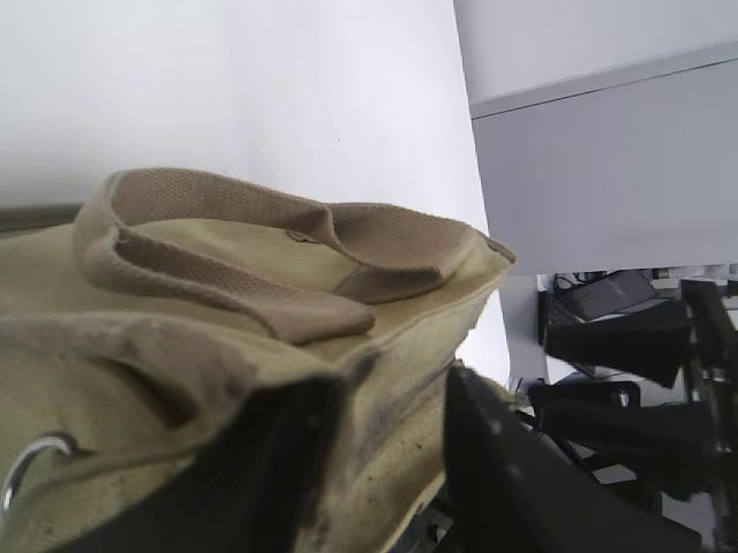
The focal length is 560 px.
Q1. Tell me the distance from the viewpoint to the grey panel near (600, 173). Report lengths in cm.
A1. It's roughly 62.2 cm from the lens.

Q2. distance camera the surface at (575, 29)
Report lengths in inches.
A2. 20.1 in, roughly.

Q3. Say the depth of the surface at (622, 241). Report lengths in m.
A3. Maybe 0.672 m.

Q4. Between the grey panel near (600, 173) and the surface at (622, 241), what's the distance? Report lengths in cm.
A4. Around 9.9 cm.

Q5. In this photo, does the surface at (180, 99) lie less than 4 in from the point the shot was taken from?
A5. no

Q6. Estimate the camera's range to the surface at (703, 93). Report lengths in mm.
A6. 532 mm, roughly.

